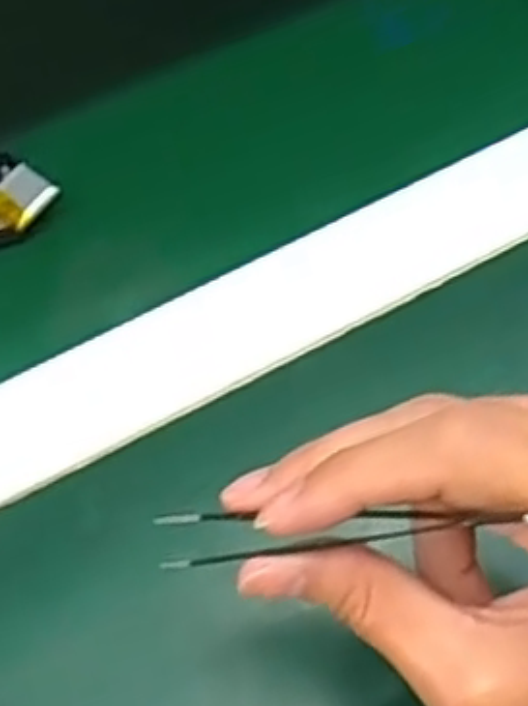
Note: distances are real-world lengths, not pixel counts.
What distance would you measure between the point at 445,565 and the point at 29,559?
0.149 meters

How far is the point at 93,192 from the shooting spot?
416 mm

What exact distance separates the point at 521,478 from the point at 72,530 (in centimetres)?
18.2

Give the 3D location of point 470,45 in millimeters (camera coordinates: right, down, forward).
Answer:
(85, -124, 457)

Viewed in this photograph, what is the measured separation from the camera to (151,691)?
1.125 feet

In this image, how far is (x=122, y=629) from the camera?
0.351 meters

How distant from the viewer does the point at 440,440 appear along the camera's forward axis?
0.234 meters

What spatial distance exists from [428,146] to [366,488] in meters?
0.232

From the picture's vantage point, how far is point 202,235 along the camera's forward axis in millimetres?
421

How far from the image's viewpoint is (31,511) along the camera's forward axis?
367 mm

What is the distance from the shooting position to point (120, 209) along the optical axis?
0.417m

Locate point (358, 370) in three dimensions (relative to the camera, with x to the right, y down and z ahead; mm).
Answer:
(34, 7, 393)

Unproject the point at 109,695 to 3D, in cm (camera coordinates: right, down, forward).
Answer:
(-5.0, 11.0, 34.4)

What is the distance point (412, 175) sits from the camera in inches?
17.10

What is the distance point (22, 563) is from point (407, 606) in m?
0.154

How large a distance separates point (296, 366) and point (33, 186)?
0.379 ft

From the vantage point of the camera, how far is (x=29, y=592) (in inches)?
14.09
